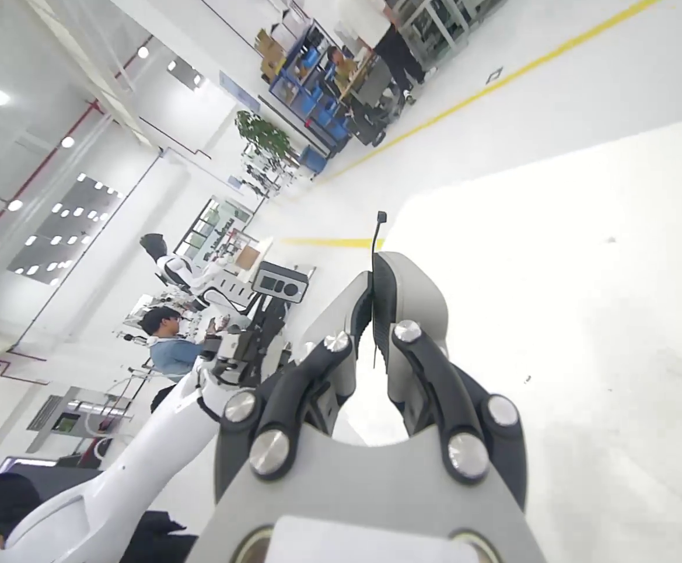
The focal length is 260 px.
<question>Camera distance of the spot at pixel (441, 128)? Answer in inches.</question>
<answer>90.8 in</answer>
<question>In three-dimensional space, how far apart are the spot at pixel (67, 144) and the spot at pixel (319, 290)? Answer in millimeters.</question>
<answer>6190 mm</answer>
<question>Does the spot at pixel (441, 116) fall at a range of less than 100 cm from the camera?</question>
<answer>no</answer>
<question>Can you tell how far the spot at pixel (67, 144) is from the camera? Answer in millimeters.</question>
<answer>5427 mm</answer>
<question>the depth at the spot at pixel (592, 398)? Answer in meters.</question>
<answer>0.248 m</answer>
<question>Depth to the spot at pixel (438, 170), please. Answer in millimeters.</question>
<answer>2022 mm</answer>
